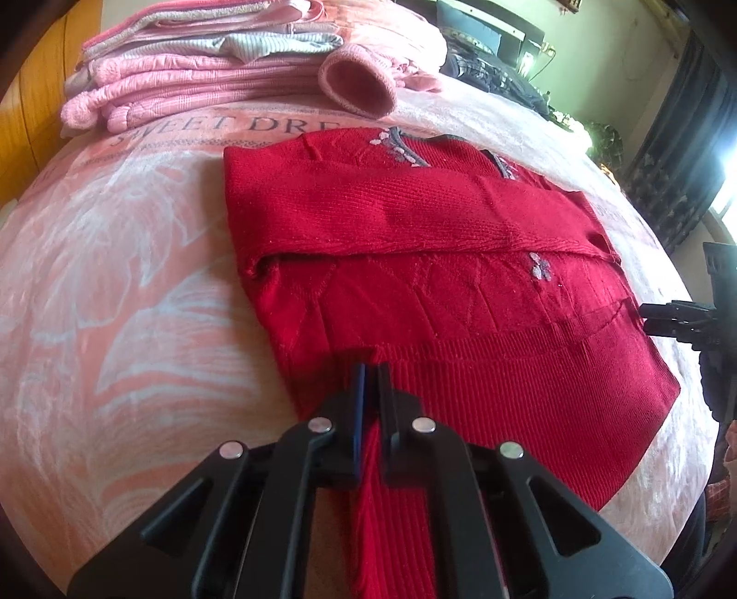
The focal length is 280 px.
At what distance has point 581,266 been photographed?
23.5 cm

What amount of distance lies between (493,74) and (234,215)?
135.6cm

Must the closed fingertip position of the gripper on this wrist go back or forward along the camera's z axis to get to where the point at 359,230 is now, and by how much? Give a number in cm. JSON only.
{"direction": "forward", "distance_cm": 4.5}

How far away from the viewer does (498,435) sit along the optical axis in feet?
0.402

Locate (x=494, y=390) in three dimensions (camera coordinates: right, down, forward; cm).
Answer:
(6.8, 4.8, 13.7)

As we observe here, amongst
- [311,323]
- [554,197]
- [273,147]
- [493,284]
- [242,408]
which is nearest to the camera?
[242,408]

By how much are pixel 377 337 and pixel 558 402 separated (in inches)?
4.80

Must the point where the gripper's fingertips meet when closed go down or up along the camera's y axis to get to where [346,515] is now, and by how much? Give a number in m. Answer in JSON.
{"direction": "down", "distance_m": 0.055}

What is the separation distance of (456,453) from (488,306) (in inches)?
4.93

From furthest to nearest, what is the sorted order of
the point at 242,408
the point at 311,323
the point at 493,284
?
1. the point at 493,284
2. the point at 311,323
3. the point at 242,408

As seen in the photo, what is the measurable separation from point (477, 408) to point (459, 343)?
1.52 inches

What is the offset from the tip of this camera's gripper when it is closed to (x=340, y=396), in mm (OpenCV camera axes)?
(-10, -3, -38)

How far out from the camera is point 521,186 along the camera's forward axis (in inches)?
11.08

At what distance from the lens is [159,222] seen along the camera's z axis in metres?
0.156

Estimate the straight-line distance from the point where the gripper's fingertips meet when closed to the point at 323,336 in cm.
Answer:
3.0

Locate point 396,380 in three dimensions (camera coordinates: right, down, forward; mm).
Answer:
(13, 38, 132)

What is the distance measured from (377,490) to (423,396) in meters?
0.050

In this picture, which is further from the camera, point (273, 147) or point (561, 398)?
point (273, 147)

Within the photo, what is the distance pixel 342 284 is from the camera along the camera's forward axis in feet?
0.512

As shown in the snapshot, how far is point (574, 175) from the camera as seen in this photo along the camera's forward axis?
1.527 feet

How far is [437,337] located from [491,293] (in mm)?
58

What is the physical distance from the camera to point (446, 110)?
1.478 ft

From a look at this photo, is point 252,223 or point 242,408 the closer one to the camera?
point 242,408

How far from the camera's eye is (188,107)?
25.5 centimetres

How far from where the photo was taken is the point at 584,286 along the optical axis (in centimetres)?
21.7

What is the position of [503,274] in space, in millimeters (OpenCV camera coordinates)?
(99, -21, 191)

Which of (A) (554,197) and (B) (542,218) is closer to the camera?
(B) (542,218)
